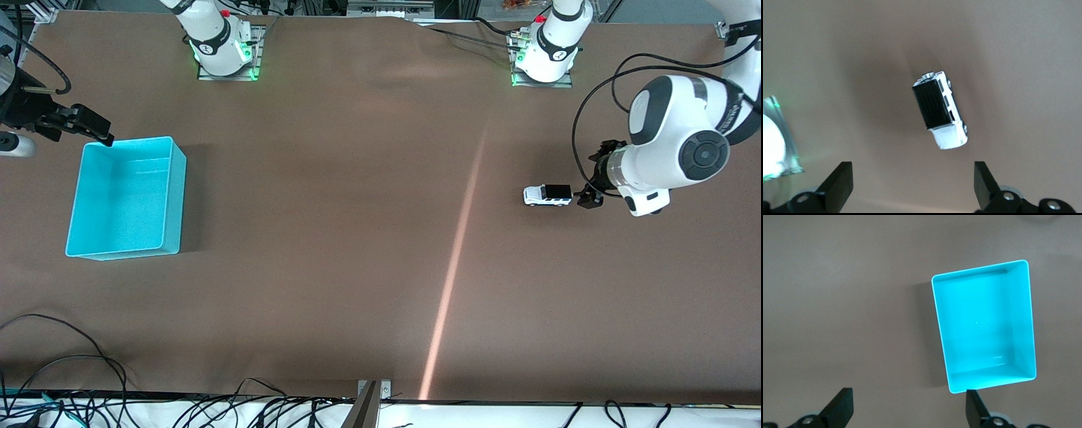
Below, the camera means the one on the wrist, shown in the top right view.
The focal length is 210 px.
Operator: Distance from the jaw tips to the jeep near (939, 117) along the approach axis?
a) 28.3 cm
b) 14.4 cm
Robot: b)
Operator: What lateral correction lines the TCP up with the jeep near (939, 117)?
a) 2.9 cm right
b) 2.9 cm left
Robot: a)
